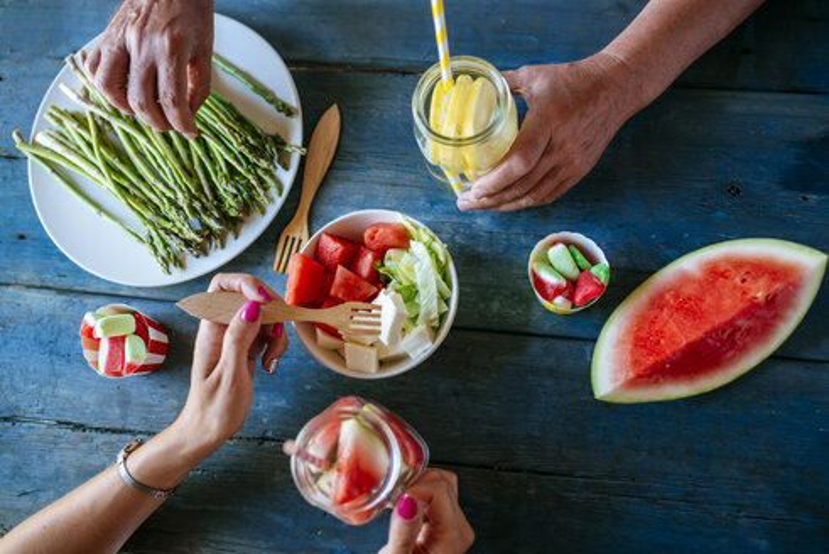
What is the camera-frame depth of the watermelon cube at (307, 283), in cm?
66.1
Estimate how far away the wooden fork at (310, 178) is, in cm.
73.3
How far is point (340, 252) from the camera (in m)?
0.67
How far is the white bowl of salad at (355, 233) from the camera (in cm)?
66.6
